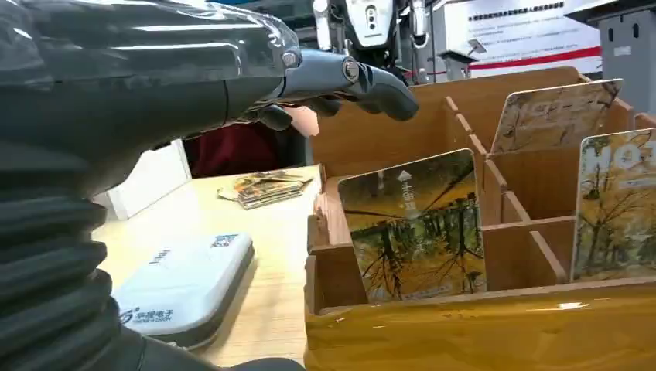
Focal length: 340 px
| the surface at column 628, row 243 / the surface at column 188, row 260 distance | 28.3 cm |
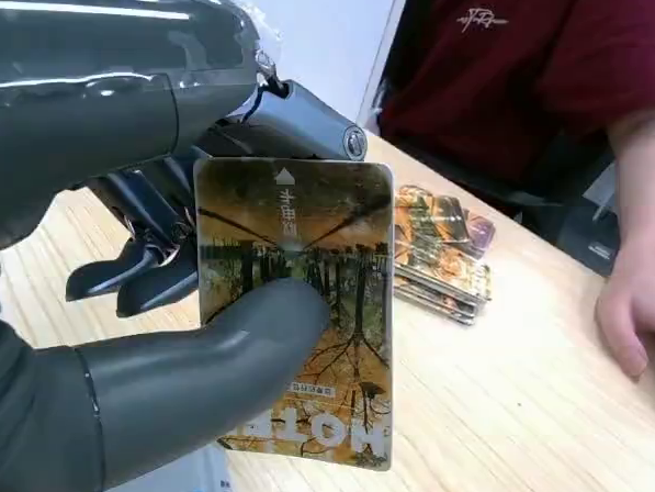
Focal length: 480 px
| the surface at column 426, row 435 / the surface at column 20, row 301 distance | 21.1 cm |
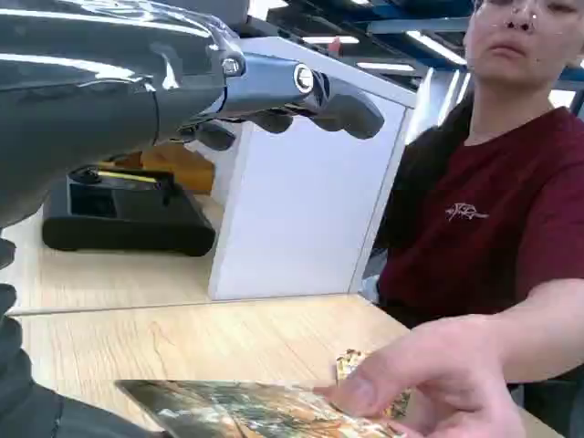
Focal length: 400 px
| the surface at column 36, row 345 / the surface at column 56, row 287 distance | 8.2 cm |
